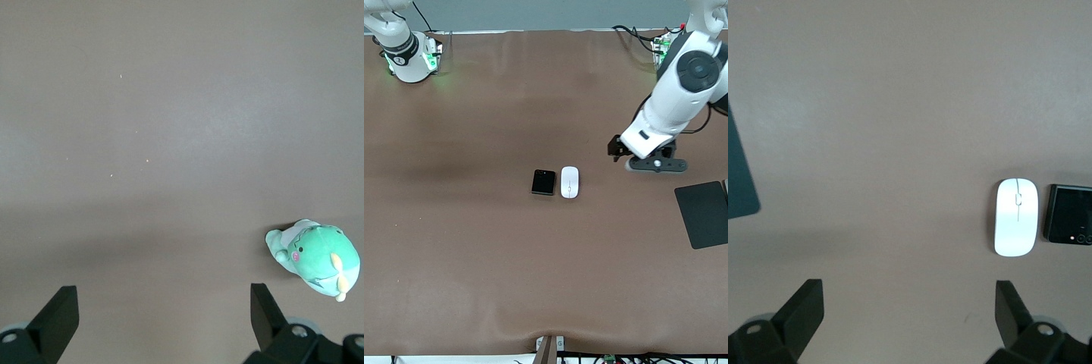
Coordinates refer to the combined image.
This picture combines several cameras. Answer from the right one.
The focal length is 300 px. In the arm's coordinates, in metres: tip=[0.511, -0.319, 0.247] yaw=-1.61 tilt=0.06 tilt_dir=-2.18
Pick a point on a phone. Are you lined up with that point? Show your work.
Phone: at (1072, 215)
Spot straight below the gripper: (910, 207)
Gap right in the picture ≈ 0.231 m
Gap up in the picture ≈ -0.016 m
Picture right, in the arm's axes = (cos(yaw), sin(yaw)) = (cos(-1.61), sin(-1.61)) = (-0.039, -0.999)
Picture up, in the arm's axes = (-sin(yaw), cos(yaw)) = (0.999, -0.039)
Move = gap right · picture right + gap up · picture up = 0.231 · (-0.039, -0.999) + (-0.016) · (0.999, -0.039) = (-0.025, -0.230) m
Goal = tip + move = (0.511, -0.319) + (-0.025, -0.230) = (0.486, -0.549) m
Length of the move = √((-0.025)² + (-0.230)²) = 0.231 m
Lined up (within 0.02 m)? 0.231 ≥ 0.02, so no
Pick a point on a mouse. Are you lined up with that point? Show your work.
Mouse: at (1016, 217)
Spot straight below the gripper: (910, 207)
Gap right in the picture ≈ 0.144 m
Gap up in the picture ≈ -0.012 m
Picture right, in the arm's axes = (cos(yaw), sin(yaw)) = (cos(-1.61), sin(-1.61)) = (-0.039, -0.999)
Picture up, in the arm's axes = (-sin(yaw), cos(yaw)) = (0.999, -0.039)
Move = gap right · picture right + gap up · picture up = 0.144 · (-0.039, -0.999) + (-0.012) · (0.999, -0.039) = (-0.018, -0.143) m
Goal = tip + move = (0.511, -0.319) + (-0.018, -0.143) = (0.493, -0.462) m
Length of the move = √((-0.018)² + (-0.143)²) = 0.144 m
Lined up (within 0.02 m)? 0.144 ≥ 0.02, so no
